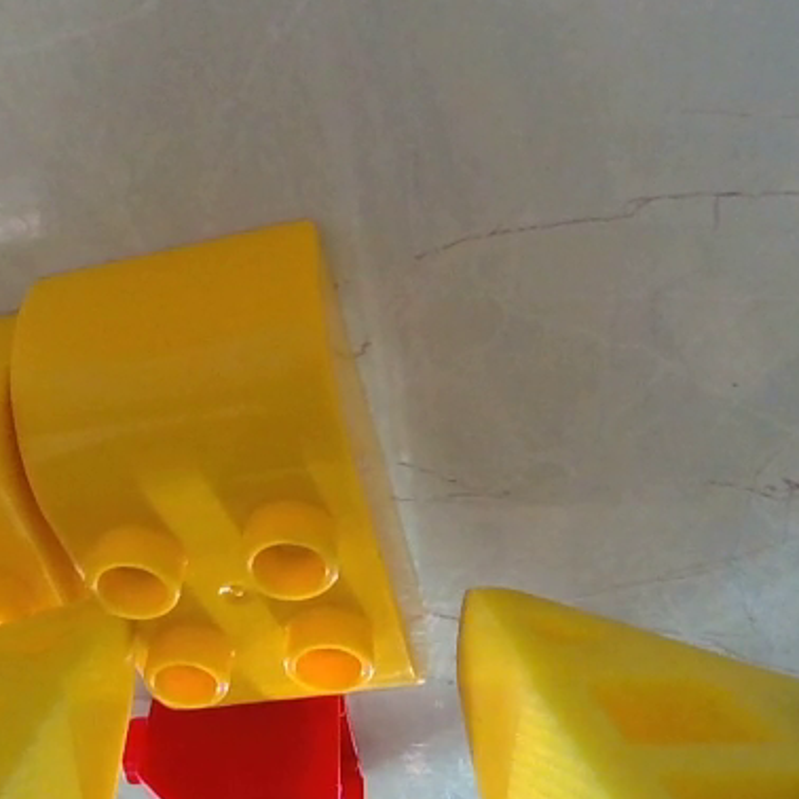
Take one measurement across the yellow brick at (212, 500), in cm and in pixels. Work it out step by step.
Actual size ≈ 5.2 cm
Edge pixels: (148, 256), (265, 698)
Size in pixels = √((265 − 148)² + (698 − 256)²) = 457 px
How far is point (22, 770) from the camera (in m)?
0.06
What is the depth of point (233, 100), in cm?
7.7
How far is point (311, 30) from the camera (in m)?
0.07
